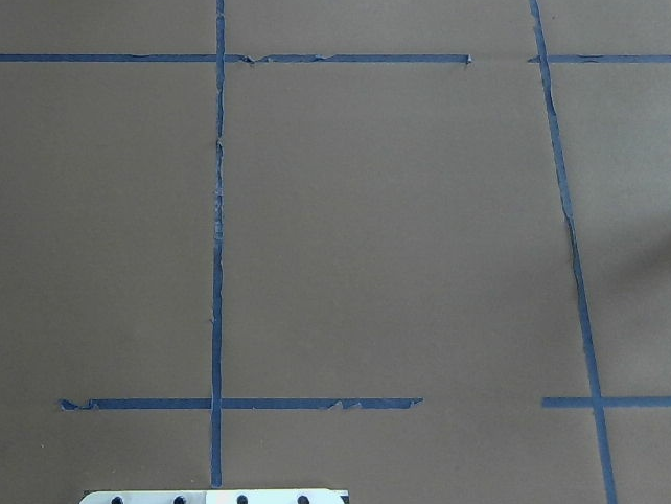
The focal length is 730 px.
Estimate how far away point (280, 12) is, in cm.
92.1
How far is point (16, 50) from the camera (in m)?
0.898
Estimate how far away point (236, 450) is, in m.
0.739
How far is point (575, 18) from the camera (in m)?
0.924
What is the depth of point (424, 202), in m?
0.833
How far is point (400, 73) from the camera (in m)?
0.891
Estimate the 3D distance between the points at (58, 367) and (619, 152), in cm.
68.0
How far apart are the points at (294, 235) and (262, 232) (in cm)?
3.5
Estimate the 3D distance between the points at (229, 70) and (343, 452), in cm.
44.4
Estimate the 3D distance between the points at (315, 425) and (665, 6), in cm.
68.0
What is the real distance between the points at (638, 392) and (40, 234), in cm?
66.1
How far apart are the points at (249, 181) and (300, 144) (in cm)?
7.5
